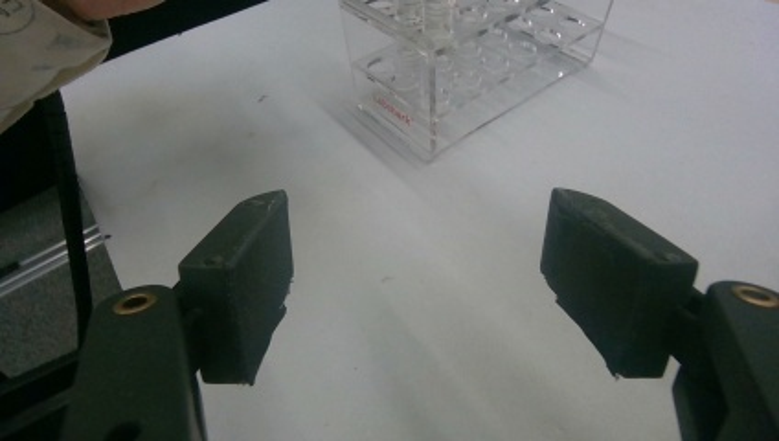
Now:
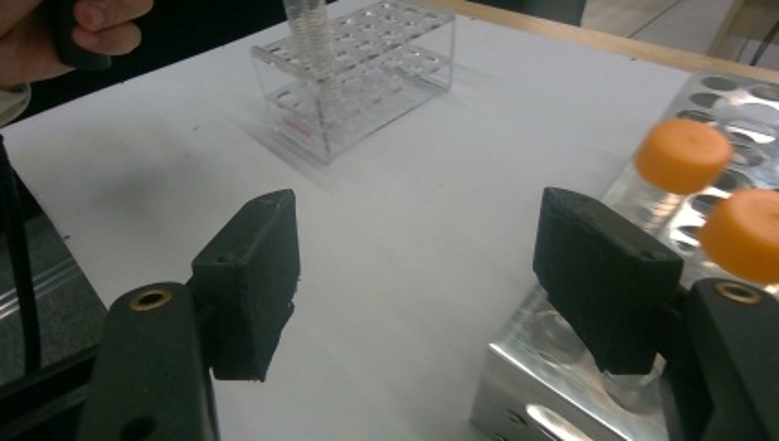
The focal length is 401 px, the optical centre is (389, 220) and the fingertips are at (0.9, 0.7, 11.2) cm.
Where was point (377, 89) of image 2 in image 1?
[501, 61]
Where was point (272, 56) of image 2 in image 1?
[369, 9]
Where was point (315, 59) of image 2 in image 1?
[428, 17]
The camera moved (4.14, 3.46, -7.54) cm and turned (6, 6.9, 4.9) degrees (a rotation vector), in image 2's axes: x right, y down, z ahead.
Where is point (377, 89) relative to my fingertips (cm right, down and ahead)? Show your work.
Same point in image 1: (501, 61)
Lens distortion: small
Corrected for the turn = (501, 61) rotated by (-6, -6.9, -4.9) degrees = (436, 105)
Shift in x = 436 - 377 = 59 px
Pixels from centre = 436 - 389 = 47 px
Depth = (focal length · move right - pixels from centre · move ahead) / shift = (401 · 4.14 - 47 · (-7.54)) / 59 = (1660.14 - (-354.38)) / 59 = 2014.52 / 59 = 34.1 cm
Right of the camera = (x - centre x) · depth / focal length = (377 - 389) · 34.1 / 401 = -1.0 cm
Down from the camera = (y - centre y) · depth / focal length = (89 - 220) · 34.1 / 401 = -11.1 cm
From the fingertips = (right, down, depth) - fingertips = (-1.0, -11.1, 34.1) - (0.9, 0.7, 11.2) = (-1.9, -11.8, 22.9) cm
Between the fingers? no
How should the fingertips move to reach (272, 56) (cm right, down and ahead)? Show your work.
Same point in image 1: (369, 9)
Lens distortion: small
Corrected for the turn = (369, 9) rotated by (-6, -6.9, -4.9) degrees = (306, 62)
Shift in x = 306 - 272 = 34 px
Pixels from centre = 306 - 389 = -83 px
Depth = (focal length · move right - pixels from centre · move ahead) / shift = (401 · 4.14 - (-83) · (-7.54)) / 34 = (1660.14 - 625.82) / 34 = 1034.32 / 34 = 30.4 cm
Right of the camera = (x - centre x) · depth / focal length = (272 - 389) · 30.4 / 401 = -8.9 cm
Down from the camera = (y - centre y) · depth / focal length = (56 - 220) · 30.4 / 401 = -12.4 cm
From the fingertips = (right, down, depth) - fingertips = (-8.9, -12.4, 30.4) - (0.9, 0.7, 11.2) = (-9.8, -13.1, 19.2) cm
Between the fingers? no
